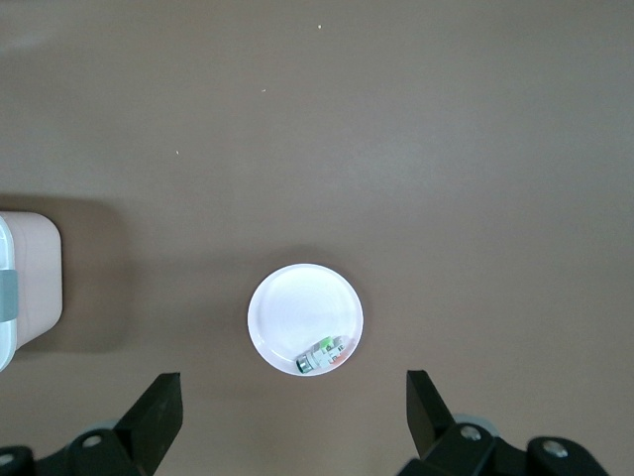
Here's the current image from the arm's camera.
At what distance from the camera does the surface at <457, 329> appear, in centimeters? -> 62.8
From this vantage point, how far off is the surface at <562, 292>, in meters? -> 0.619
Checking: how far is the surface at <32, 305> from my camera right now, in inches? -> 21.3
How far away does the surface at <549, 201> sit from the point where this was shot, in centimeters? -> 60.6
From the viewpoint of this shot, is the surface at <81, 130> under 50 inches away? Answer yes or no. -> yes
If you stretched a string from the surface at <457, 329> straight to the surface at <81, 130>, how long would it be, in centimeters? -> 68.9
